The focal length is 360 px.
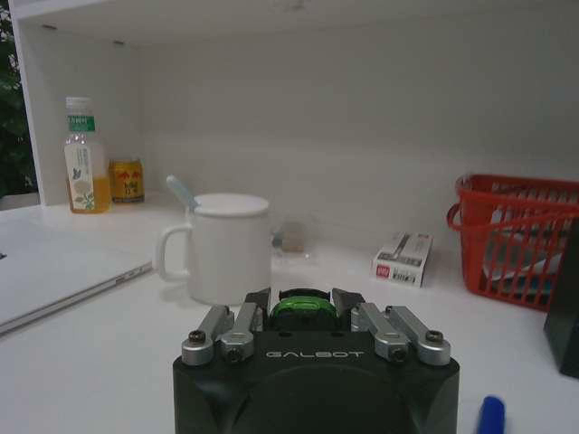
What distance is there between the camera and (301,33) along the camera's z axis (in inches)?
23.21

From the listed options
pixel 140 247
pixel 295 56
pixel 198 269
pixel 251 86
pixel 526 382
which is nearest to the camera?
pixel 526 382

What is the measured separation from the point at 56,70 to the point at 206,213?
22.08 inches

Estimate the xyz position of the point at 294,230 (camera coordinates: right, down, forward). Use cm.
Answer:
(1.4, 1.6, 54.0)

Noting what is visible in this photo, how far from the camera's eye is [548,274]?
342 millimetres

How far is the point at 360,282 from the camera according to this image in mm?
411

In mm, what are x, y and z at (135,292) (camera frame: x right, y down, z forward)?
(-156, 76, 366)

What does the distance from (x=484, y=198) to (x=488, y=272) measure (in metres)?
0.08

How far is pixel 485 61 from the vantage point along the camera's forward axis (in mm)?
469

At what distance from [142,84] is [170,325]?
683mm

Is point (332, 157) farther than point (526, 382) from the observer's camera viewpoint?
Yes

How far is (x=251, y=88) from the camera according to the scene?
663mm

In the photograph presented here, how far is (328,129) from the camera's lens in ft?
1.98

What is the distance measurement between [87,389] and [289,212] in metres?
0.48

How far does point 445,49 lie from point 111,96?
65.8 cm

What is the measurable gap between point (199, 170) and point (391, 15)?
47.6 centimetres

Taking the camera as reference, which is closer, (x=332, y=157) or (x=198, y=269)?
(x=198, y=269)

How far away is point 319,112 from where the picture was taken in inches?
23.79

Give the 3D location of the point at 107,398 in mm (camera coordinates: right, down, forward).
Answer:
(-117, 117, 230)

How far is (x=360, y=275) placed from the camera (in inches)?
16.95

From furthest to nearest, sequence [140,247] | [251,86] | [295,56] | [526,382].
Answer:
[251,86], [295,56], [140,247], [526,382]

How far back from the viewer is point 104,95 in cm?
74.9

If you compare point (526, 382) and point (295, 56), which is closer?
point (526, 382)
